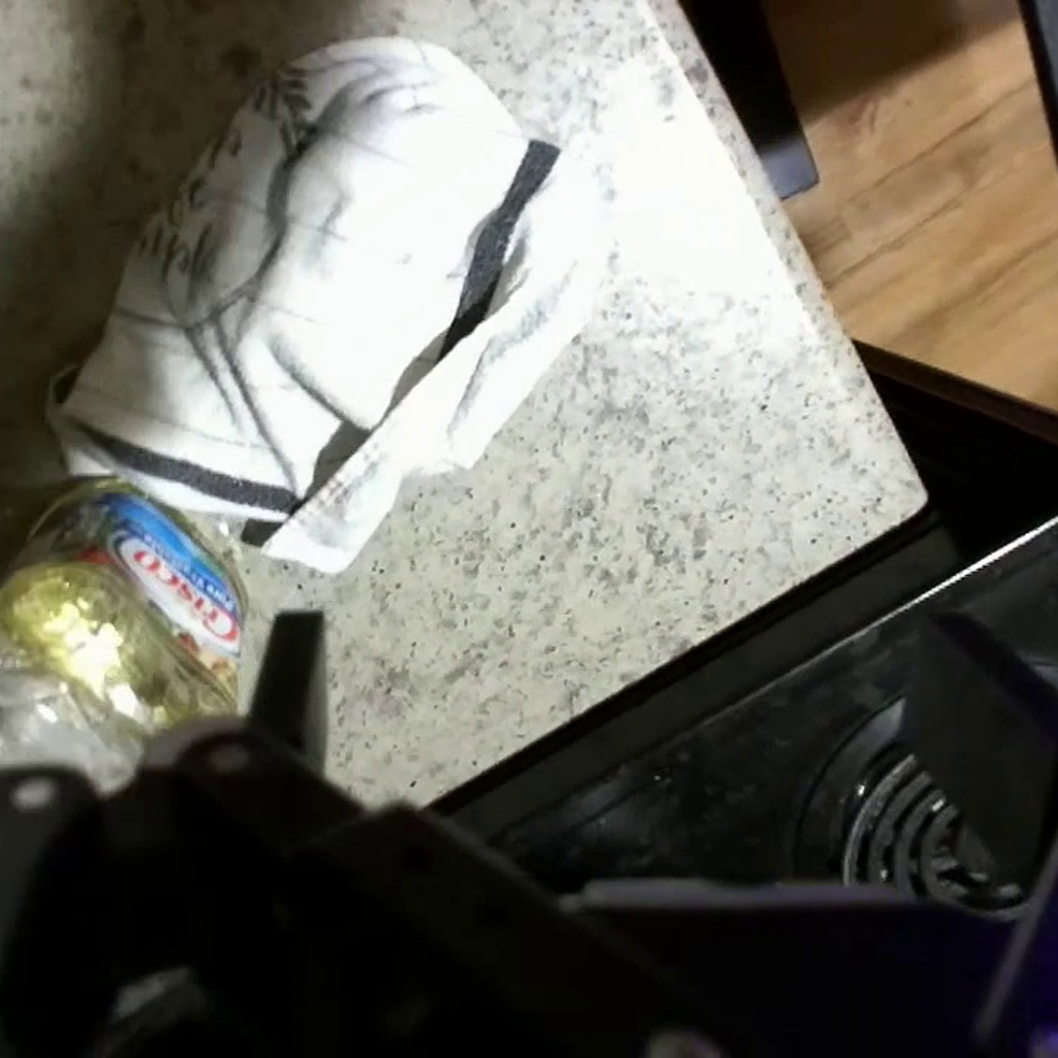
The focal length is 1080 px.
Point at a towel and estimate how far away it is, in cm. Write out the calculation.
Position in the image: (366, 266)
Endpoints: (179, 508), (500, 103)
Size in pixels = sqrt((500 - 179)^2 + (508 - 103)^2) = 517 px
True size: about 21.3 cm
Depth = focal length * true size / size in pixels = 1080 * 21.3 / 517 = 44.5 cm
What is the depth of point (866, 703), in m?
0.507
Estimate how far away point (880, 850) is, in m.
0.532
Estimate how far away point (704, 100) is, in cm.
46.0
